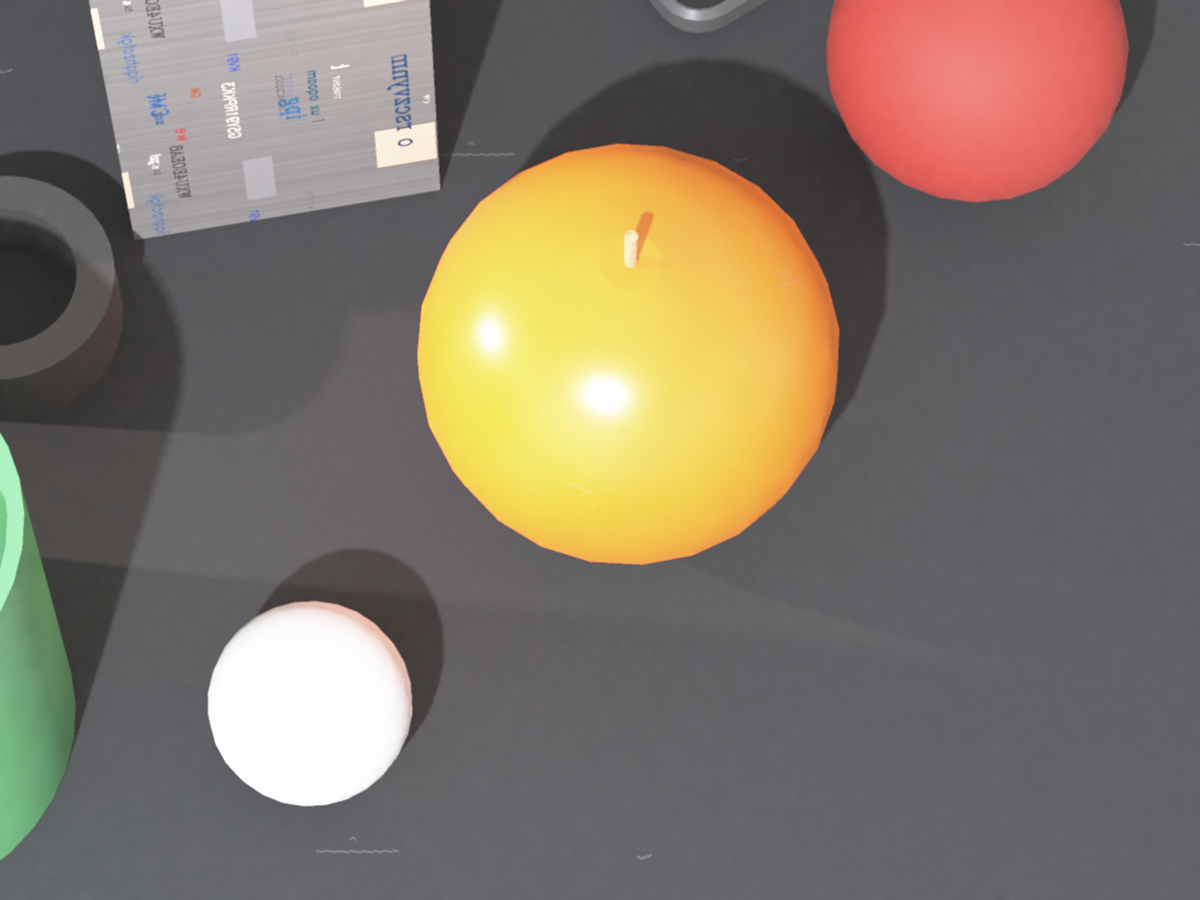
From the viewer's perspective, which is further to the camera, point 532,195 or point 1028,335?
point 1028,335

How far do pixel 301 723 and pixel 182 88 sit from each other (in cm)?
13.2

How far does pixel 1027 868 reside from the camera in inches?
33.79

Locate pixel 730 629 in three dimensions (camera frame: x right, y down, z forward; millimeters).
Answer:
(26, 36, 880)

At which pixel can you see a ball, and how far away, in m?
(310, 703), 0.831 m

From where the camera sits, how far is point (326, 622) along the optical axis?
2.757 feet

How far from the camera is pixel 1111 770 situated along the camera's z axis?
0.87 metres

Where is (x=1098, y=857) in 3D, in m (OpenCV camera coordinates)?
(0.098, 0.080, 0.859)

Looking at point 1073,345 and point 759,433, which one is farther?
point 1073,345

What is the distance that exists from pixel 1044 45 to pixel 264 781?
8.49 inches

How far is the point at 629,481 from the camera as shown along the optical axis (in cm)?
83.1

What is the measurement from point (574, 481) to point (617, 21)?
0.485 feet

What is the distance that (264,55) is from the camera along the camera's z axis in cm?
86.2

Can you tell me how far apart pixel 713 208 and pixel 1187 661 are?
0.14 metres

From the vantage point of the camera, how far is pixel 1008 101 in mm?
878

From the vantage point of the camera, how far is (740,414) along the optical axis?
0.83m

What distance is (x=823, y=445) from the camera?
0.90 m
